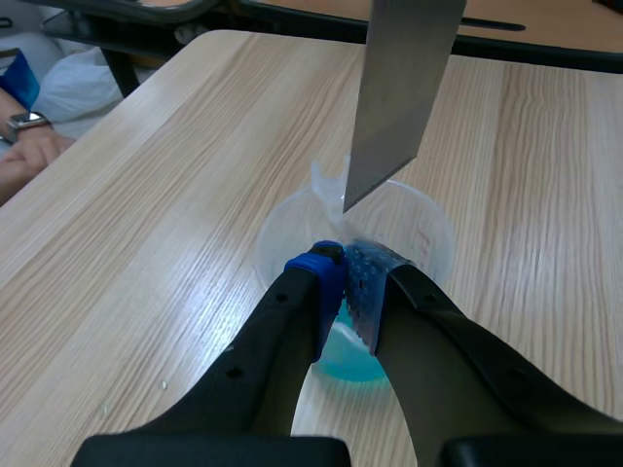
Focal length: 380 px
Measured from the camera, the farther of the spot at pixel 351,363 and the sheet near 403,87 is the spot at pixel 351,363.
